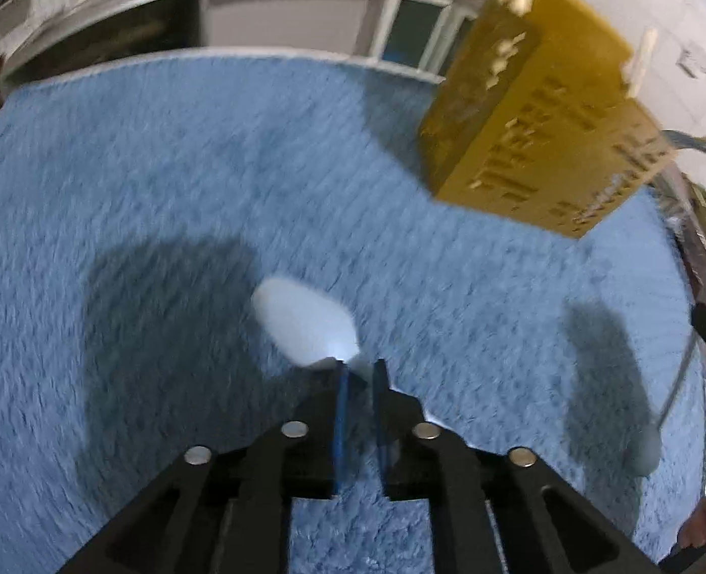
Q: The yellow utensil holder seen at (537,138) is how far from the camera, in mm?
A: 137 millimetres or so.
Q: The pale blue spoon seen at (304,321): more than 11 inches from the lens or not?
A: no
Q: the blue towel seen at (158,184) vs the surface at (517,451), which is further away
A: The blue towel seen at (158,184) lies farther out.
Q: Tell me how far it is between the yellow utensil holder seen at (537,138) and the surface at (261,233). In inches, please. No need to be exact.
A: The distance is about 6 inches.
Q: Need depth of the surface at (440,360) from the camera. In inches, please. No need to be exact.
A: About 6 inches from the camera.
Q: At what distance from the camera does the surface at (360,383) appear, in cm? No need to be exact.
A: Roughly 13 centimetres from the viewpoint.
